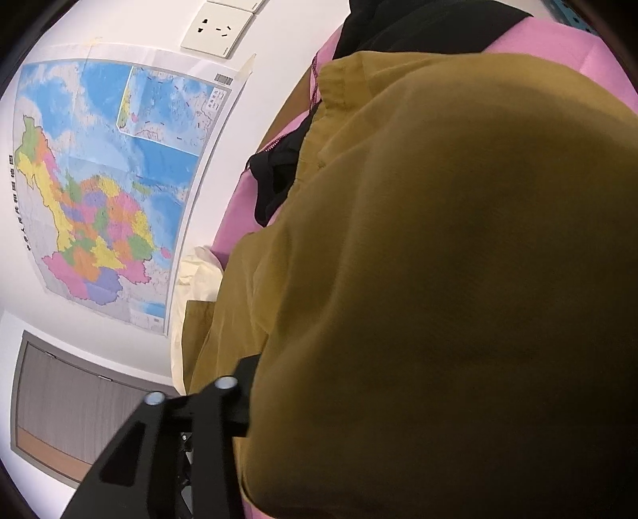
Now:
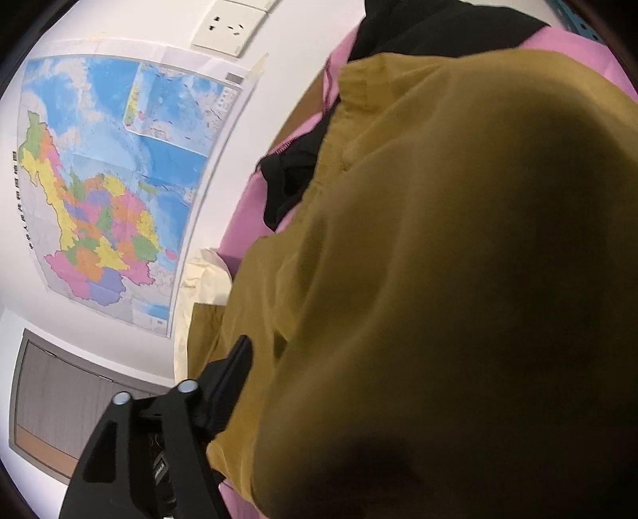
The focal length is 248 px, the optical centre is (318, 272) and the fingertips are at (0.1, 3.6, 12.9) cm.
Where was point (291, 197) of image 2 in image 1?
[278, 194]
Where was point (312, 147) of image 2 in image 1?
[297, 144]
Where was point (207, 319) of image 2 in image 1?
[201, 315]
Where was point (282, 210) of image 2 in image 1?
[271, 207]
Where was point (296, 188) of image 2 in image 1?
[284, 184]
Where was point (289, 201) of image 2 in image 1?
[277, 197]
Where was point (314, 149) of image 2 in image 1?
[298, 147]
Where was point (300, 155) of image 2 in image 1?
[287, 152]
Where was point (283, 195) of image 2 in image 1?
[272, 192]
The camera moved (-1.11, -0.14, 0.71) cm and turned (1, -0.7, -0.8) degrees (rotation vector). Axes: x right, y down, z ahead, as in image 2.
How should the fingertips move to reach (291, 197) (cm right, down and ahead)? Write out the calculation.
Match in image 1: (278, 194)
Lens distortion: small
Corrected for the turn = (278, 194) rotated by (-1, 0.7, 0.8) degrees = (282, 198)
Parallax in x = 282 - 291 = -9 px, too small to triangulate
Depth by eye: about 33.3 cm
Right of the camera: about -3.8 cm
Down from the camera: about -10.5 cm
Offset = (right, down, depth) - fingertips = (-3.8, -10.5, 33.3) - (0.1, 3.6, 12.9) = (-3.9, -14.1, 20.4) cm
Between the fingers? no
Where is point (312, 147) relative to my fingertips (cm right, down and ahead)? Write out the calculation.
Match in image 1: (297, 144)
Lens distortion: significant, but it mostly cancels in the depth
Corrected for the turn = (297, 144) rotated by (-1, 0.7, 0.8) degrees = (302, 149)
Parallax in x = 302 - 312 = -10 px
Pixels from centre = 302 - 318 = -16 px
Depth = (focal length * move right - pixels from centre * move ahead) / parallax = (248 * (-1.11) - (-16) * 0.71) / (-10) = (-275.28 - (-11.36)) / (-10) = -263.92 / (-10) = 26.4 cm
Right of the camera: about -0.7 cm
Down from the camera: about -14.7 cm
Offset = (right, down, depth) - fingertips = (-0.7, -14.7, 26.4) - (0.1, 3.6, 12.9) = (-0.8, -18.3, 13.5) cm
Between the fingers? no
